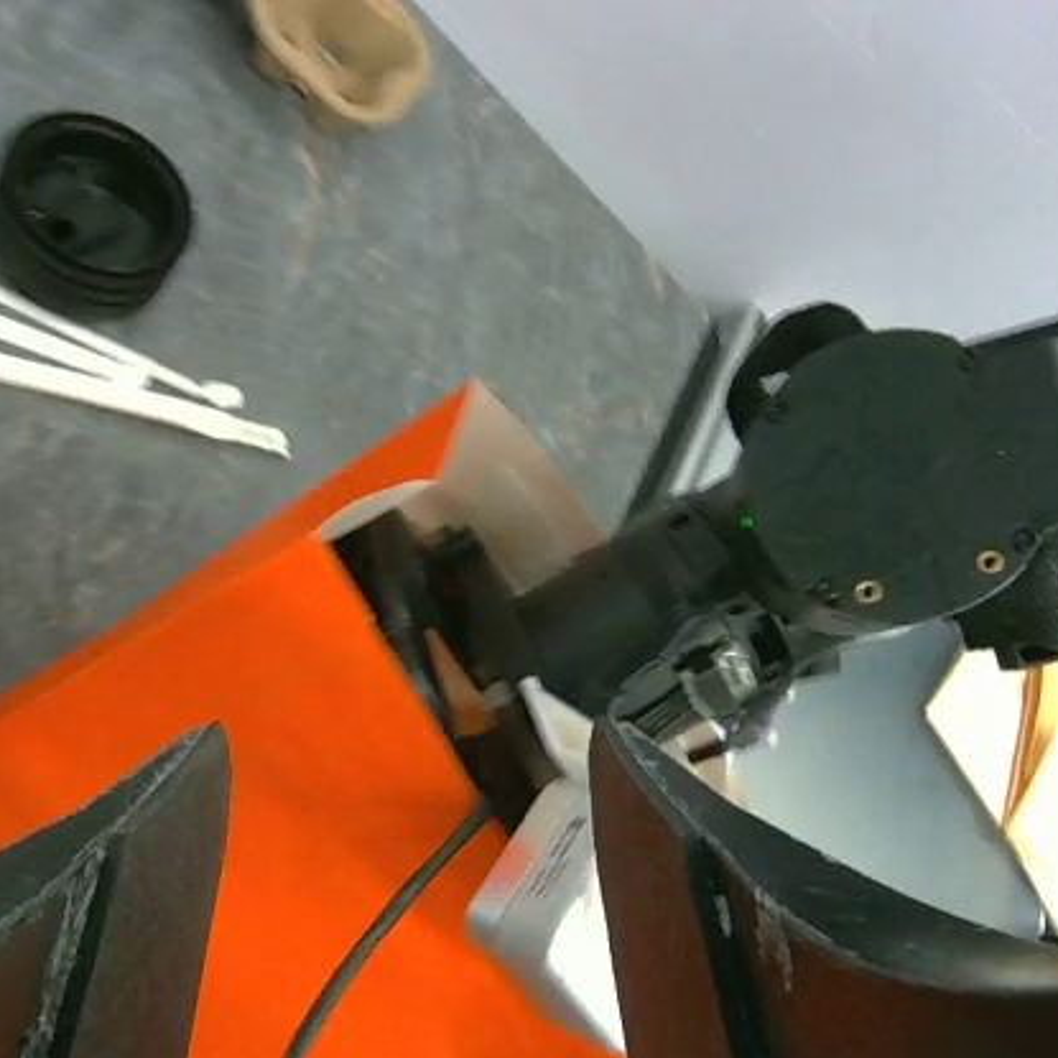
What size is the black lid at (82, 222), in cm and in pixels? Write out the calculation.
Actual size: about 9.2 cm
Edges: (43, 301), (129, 130)
Size in the image = sqrt((129 - 43)^2 + (301 - 130)^2) = 191 px
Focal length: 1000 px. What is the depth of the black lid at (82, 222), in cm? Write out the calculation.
Depth = focal length * actual size / size in the image = 1000 * 9.2 / 191 = 48.2 cm
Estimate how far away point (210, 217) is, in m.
0.555
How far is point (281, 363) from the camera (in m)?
0.560
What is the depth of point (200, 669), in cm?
24.7
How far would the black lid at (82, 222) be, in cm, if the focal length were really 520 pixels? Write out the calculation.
Depth = focal length * actual size / size in the image = 520 * 9.2 / 191 = 25.0 cm
